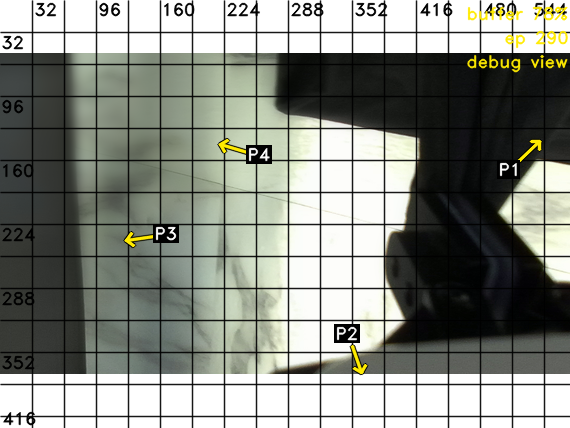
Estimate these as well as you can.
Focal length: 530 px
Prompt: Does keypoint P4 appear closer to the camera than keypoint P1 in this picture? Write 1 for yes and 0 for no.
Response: 0

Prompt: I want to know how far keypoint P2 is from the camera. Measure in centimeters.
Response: 7.5cm

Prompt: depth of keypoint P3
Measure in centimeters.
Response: 47.4cm

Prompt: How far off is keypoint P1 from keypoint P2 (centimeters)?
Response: 11.8cm

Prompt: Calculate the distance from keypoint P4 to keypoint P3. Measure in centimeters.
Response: 14.4cm

